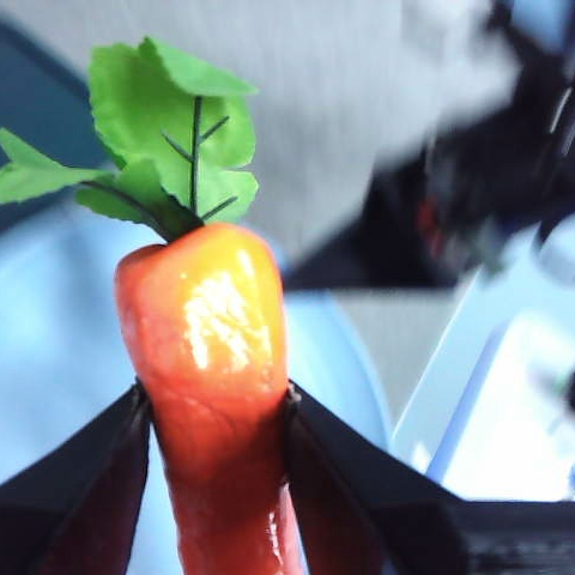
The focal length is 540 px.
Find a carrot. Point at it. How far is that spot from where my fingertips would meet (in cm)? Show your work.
Where the fingertips would meet: pixel (220, 419), depth ≈ 12.3 cm
Carrot: pixel (198, 298), depth ≈ 10.9 cm
Forward = object depth − fingertip depth = 10.9 − 12.3 = -1.4 cm
Right of the fingertips ≈ -0.5 cm
Down from the fingertips ≈ -2.8 cm
Straight-line distance = √(forward² + right² + down²) = √((-1.4)² + (-0.5)² + (-2.8)²) = 3.2 cm
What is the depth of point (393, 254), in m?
0.254
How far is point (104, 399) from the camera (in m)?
0.307
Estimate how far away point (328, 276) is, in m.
0.250
